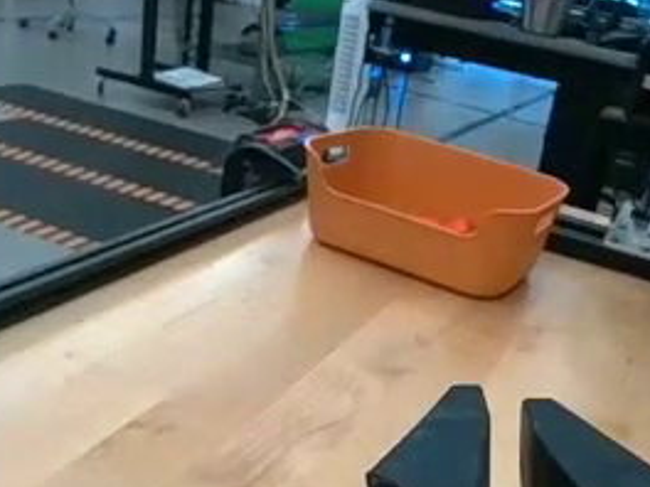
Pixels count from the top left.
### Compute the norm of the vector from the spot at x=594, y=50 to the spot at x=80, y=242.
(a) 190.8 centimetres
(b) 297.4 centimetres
(a)

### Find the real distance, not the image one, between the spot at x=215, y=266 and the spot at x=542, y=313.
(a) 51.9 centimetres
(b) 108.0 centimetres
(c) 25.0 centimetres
(c)

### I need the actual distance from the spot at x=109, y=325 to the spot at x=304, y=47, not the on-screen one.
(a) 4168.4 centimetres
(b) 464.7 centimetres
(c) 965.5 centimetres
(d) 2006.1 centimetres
(b)

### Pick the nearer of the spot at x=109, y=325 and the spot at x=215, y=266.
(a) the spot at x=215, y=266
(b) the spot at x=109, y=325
(b)

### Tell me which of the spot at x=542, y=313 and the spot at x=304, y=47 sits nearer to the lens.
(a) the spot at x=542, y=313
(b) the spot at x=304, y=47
(a)

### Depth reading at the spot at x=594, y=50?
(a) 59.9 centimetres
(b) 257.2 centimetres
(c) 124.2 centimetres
(c)

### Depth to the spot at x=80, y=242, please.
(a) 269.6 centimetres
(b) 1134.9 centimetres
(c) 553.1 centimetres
(a)

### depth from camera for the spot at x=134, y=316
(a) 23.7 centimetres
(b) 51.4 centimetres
(b)

